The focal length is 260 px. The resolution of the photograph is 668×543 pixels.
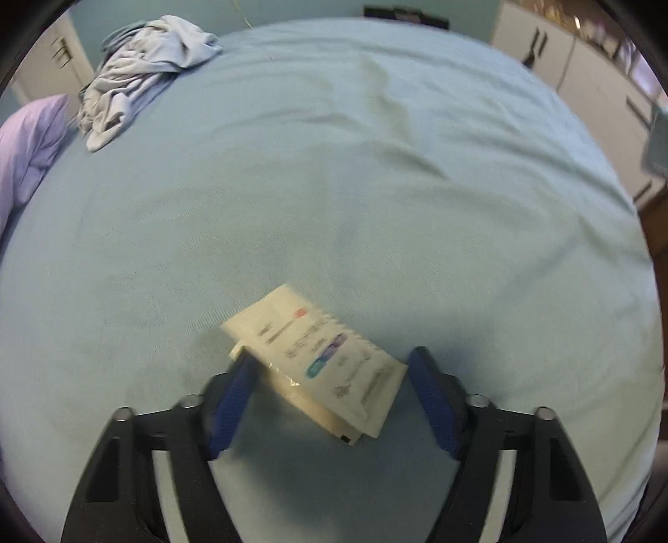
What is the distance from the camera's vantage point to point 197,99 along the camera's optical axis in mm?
229

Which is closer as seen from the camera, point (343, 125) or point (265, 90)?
point (343, 125)

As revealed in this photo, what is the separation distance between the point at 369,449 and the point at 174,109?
390mm

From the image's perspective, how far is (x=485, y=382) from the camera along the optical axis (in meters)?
0.107

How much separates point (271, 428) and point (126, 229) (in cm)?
18.1

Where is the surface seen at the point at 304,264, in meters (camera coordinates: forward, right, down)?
(0.135, -0.014, -0.011)

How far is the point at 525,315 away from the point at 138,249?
0.826ft

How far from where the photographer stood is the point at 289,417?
0.349ft

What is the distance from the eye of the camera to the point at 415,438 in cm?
10.0

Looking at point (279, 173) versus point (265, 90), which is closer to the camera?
point (279, 173)

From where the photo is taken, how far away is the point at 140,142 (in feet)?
0.675

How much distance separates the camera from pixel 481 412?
0.228 ft

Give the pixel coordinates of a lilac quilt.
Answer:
[25,154]

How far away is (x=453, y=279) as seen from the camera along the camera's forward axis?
0.128 metres

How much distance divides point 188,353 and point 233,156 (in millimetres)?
147

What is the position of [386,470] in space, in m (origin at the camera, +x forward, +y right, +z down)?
(0.095, 0.025, 0.084)

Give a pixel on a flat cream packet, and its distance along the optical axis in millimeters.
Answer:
[317,351], 109 millimeters

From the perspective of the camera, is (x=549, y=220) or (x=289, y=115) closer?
(x=549, y=220)

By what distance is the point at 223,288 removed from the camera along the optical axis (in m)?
0.132
